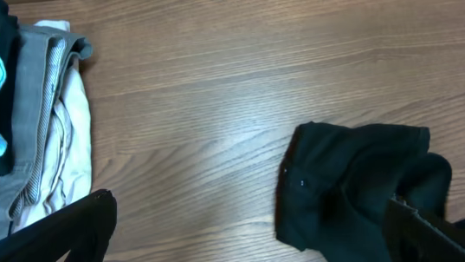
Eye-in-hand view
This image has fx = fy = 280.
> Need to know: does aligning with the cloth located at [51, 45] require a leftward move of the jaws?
yes
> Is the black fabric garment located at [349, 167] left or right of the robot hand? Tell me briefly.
I'd say right.
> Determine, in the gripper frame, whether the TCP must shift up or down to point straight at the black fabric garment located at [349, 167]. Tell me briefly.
It's down.
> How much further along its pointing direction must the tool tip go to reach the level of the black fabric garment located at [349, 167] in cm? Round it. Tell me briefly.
Something like 25 centimeters.
